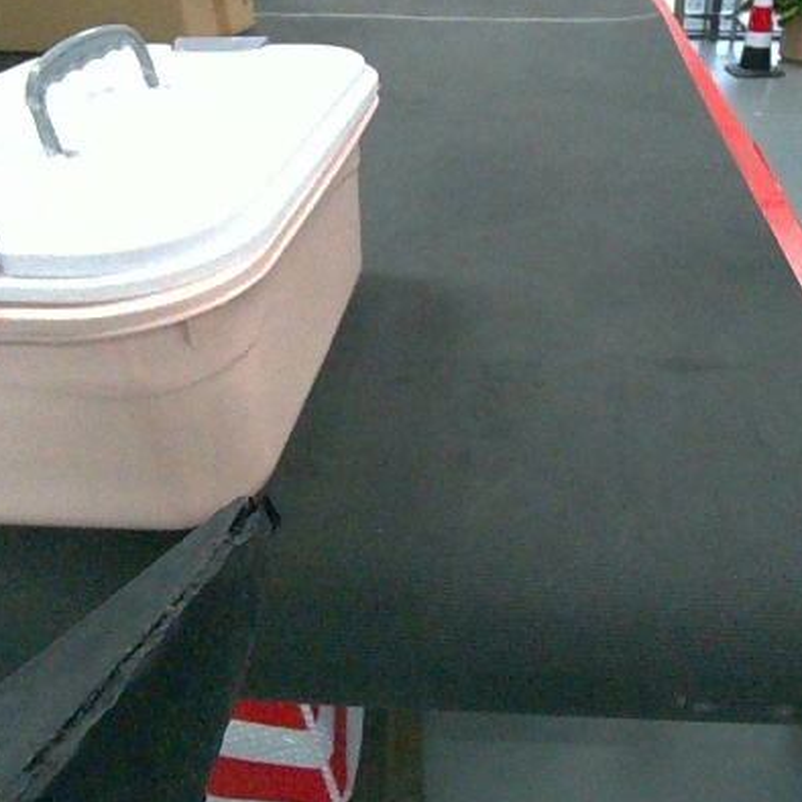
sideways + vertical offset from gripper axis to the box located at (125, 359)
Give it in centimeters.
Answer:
Move 16.2 centimeters left and 9.2 centimeters down.
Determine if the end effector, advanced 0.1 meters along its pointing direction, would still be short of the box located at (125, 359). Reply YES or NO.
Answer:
YES
